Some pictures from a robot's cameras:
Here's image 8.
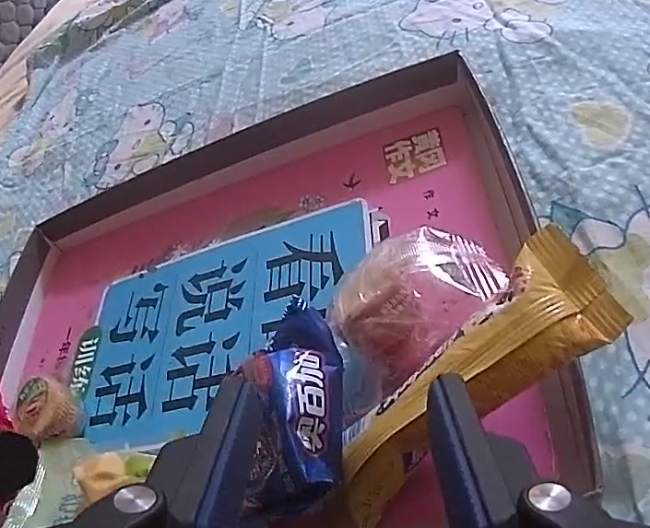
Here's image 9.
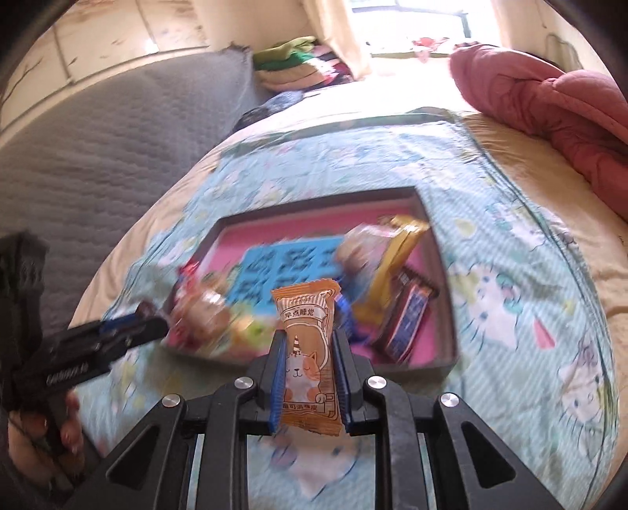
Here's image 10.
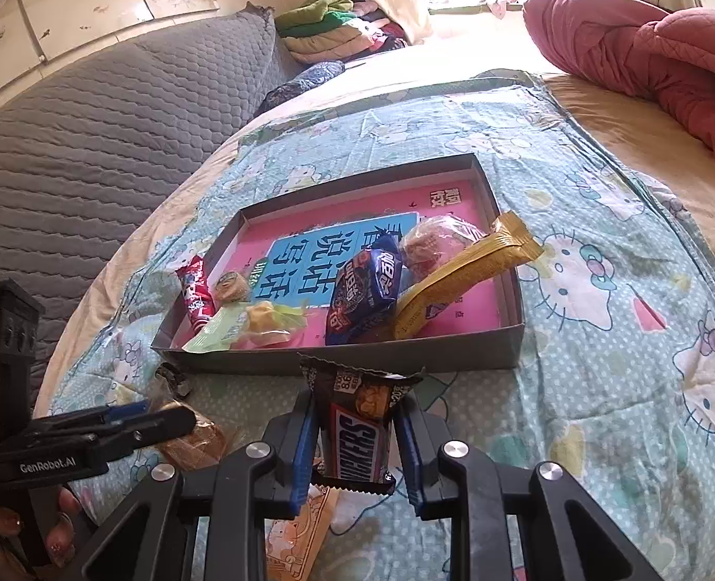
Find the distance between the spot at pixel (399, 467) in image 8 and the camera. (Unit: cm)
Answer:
16.7 centimetres.
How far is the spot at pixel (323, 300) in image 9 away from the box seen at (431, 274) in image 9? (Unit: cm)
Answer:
13.5 centimetres.
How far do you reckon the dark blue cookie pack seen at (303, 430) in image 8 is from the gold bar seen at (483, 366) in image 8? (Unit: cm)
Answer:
5.5 centimetres.
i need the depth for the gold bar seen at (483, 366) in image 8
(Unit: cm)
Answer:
14.6 centimetres.
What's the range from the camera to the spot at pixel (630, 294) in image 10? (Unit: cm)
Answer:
17.0 centimetres.
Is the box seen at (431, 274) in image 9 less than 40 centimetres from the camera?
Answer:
Yes.
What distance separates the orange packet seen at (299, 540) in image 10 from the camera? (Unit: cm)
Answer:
12.6 centimetres.
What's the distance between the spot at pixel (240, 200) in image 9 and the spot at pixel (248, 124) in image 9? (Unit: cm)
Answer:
85.6 centimetres.
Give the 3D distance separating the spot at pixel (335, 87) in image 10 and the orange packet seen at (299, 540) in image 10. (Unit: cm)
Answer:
117.2 centimetres.
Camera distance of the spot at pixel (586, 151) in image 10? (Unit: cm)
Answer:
29.5 centimetres.
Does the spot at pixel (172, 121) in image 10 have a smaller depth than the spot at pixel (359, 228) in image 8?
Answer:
No.
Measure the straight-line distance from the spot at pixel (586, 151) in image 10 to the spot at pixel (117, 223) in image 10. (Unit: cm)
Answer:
91.7 centimetres.
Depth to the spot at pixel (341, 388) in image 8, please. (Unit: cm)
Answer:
17.8 centimetres.
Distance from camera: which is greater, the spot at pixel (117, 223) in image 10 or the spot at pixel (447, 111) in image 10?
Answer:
The spot at pixel (117, 223) in image 10.
